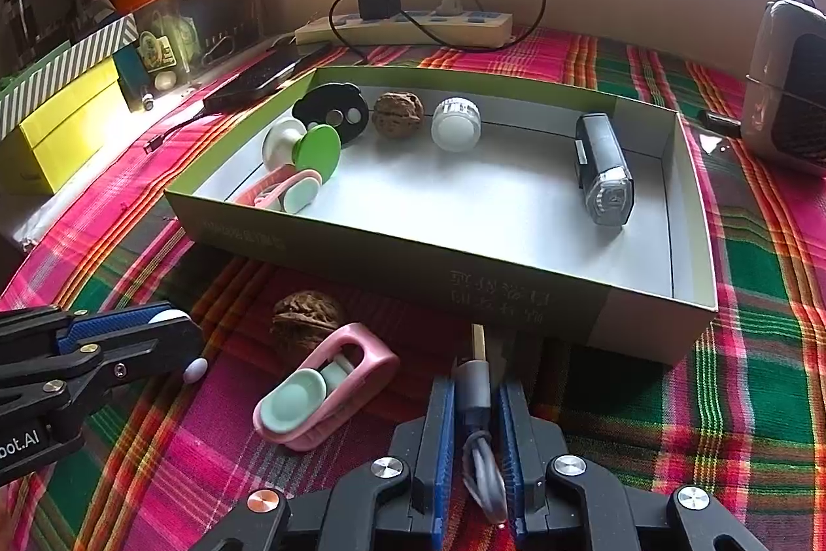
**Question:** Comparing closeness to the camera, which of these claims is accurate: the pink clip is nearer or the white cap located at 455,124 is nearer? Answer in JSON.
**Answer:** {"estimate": "the pink clip is nearer"}

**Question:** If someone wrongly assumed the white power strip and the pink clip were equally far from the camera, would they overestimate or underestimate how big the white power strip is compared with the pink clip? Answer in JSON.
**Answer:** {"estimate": "underestimate"}

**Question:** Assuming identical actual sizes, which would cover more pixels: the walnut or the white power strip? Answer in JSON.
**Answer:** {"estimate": "the walnut"}

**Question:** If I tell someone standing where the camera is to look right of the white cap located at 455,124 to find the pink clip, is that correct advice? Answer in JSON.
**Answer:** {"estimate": "no"}

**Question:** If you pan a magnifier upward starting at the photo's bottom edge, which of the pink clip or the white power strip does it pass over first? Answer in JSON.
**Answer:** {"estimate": "the pink clip"}

